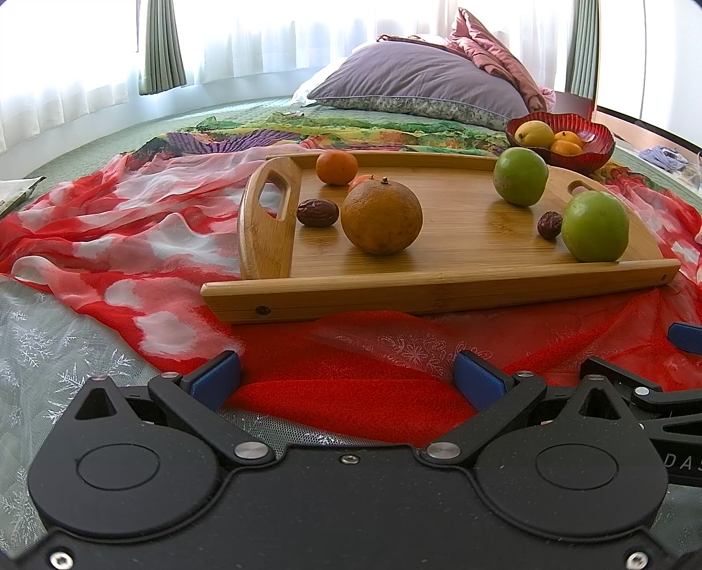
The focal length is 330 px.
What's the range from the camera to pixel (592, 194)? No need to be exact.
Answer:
~0.18 metres.
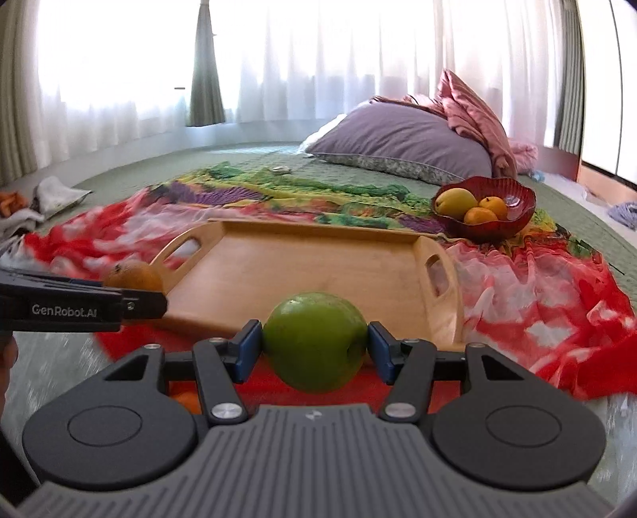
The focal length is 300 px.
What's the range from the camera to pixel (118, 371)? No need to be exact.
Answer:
~0.07 metres.
